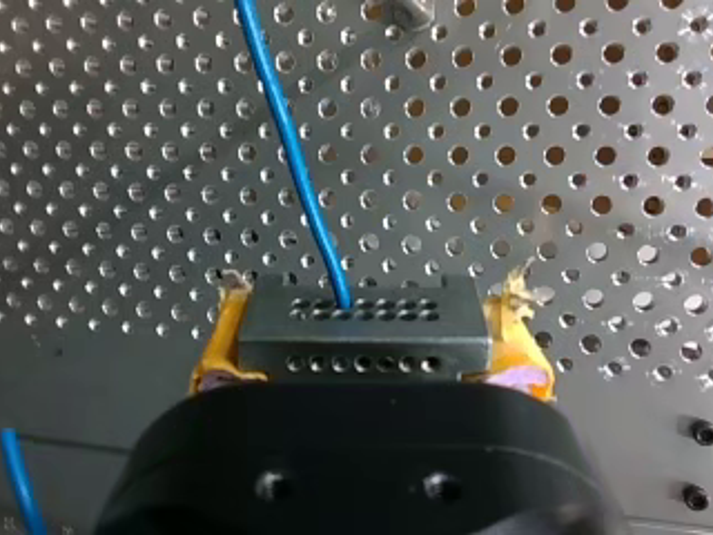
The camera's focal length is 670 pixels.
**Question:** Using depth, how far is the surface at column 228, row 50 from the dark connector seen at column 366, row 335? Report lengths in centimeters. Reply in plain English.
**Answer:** As the crow flies, the surface at column 228, row 50 to the dark connector seen at column 366, row 335 is 23.6cm.

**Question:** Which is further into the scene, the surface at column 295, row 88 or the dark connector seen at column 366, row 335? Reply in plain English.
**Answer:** Measured from the camera, the farther of the surface at column 295, row 88 and the dark connector seen at column 366, row 335 is the surface at column 295, row 88.

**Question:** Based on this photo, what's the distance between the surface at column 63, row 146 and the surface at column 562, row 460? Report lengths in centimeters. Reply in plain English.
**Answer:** Measured in 3D, the distance from the surface at column 63, row 146 to the surface at column 562, row 460 is 32.9cm.

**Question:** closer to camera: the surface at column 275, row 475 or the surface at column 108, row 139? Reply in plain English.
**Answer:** Weighing the surface at column 275, row 475 against the surface at column 108, row 139 for camera distance, the nearer is the surface at column 275, row 475.

